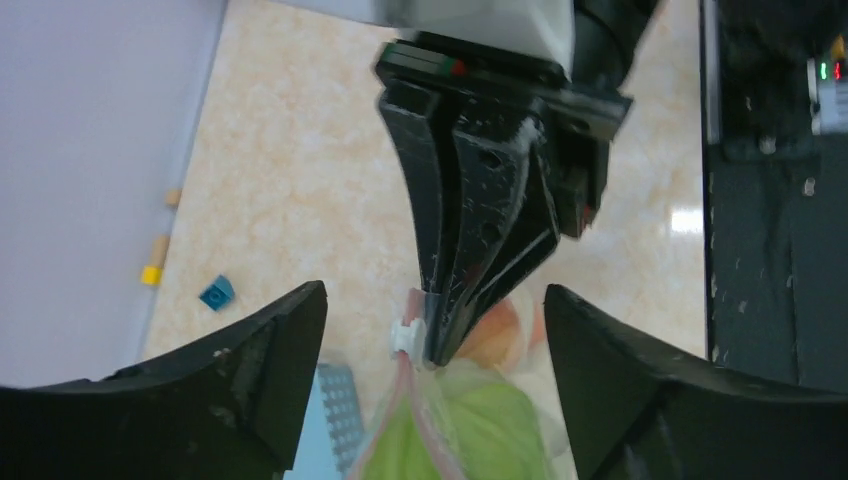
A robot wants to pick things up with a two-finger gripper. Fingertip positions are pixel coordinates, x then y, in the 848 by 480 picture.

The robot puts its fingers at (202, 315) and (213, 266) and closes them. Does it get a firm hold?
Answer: No

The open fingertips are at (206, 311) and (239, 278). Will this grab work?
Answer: Yes

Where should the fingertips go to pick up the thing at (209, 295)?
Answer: [[216, 318], [228, 268]]

